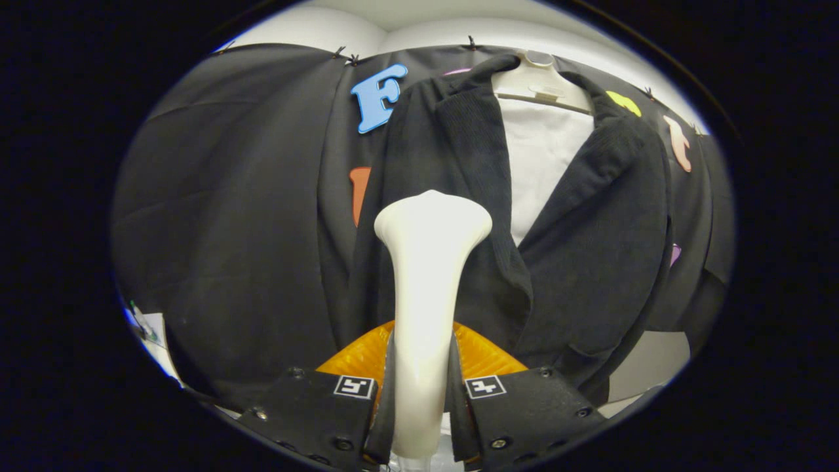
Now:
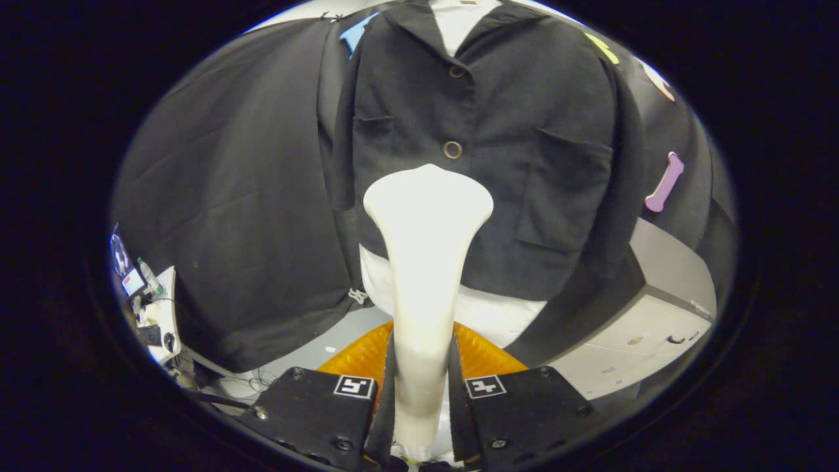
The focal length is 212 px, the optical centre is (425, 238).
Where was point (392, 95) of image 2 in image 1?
hidden
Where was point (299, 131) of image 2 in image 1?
[296, 214]
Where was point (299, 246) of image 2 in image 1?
[290, 330]
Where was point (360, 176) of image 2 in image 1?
hidden
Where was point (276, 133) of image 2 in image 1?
[272, 213]
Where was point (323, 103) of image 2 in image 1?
[324, 184]
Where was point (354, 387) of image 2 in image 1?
on the gripper
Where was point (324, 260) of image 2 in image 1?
[313, 344]
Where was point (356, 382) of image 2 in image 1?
on the gripper
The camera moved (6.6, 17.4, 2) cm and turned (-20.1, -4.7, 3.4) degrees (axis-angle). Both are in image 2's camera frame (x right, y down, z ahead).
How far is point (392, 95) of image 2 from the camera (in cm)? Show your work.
Match in image 1: hidden, so can't triangulate
Depth ≈ 19.9 cm
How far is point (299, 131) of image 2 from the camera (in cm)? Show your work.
Match in image 1: (296, 214)
Lens distortion: too large to triangulate
Depth ≈ 59.1 cm
